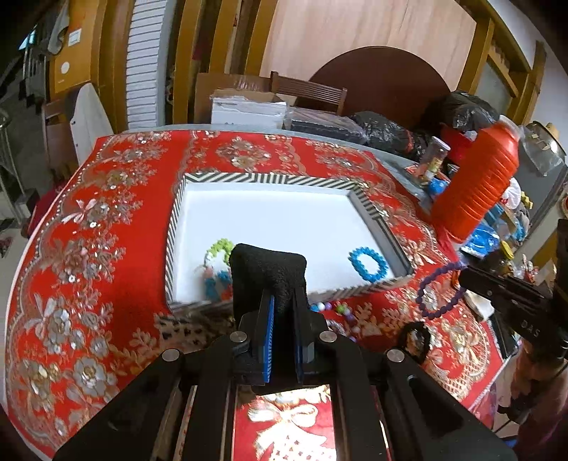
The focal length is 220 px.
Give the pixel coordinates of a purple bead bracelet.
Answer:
(438,294)

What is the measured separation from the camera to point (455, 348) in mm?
240

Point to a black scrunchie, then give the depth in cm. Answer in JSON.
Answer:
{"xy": [414, 339], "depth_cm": 24.6}

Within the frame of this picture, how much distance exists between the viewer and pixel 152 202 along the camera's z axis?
31.5 cm

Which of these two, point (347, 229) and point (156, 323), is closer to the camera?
point (156, 323)

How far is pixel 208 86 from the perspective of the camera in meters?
0.795

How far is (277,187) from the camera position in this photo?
0.385 metres

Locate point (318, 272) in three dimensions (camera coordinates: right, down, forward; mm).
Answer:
(46, 46, 293)

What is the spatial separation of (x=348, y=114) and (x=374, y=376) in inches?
50.00

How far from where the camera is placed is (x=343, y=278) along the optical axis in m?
0.294

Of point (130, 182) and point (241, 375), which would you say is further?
point (130, 182)

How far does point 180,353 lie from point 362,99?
136.9 cm

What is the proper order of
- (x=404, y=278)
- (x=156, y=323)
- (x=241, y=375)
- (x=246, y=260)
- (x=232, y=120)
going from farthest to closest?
(x=232, y=120) > (x=404, y=278) > (x=156, y=323) > (x=246, y=260) > (x=241, y=375)

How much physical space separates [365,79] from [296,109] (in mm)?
587

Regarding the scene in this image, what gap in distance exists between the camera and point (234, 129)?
565 millimetres

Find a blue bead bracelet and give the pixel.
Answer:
(367, 262)

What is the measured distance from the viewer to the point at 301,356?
7.3 centimetres

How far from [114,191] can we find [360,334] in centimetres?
46.8

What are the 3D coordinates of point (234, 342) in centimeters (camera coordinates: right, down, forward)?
(-1.9, 4.0, 7.7)

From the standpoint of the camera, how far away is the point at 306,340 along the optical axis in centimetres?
7.9
